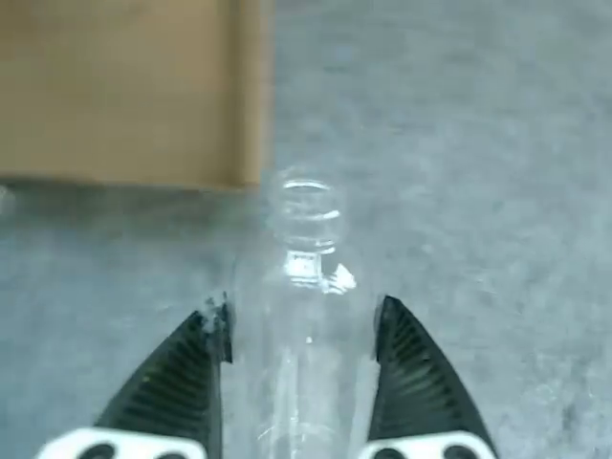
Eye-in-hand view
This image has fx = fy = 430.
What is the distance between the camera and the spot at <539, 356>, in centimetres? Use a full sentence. The camera is separated from the spot at <539, 356> by 25.8 cm.
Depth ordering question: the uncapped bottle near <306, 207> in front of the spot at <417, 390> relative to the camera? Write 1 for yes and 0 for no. 0
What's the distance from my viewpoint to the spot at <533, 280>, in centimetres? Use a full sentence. Along the camera's viewing axis, the spot at <533, 280> is 25.6 cm out.
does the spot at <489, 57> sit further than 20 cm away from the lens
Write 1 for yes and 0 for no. 1
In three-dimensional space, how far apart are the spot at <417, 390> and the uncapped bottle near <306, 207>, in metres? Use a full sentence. A straight line from the spot at <417, 390> to the uncapped bottle near <306, 207> would be 0.151 m long.
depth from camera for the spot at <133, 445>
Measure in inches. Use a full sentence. From the lens, the spot at <133, 445> is about 2.8 in away.
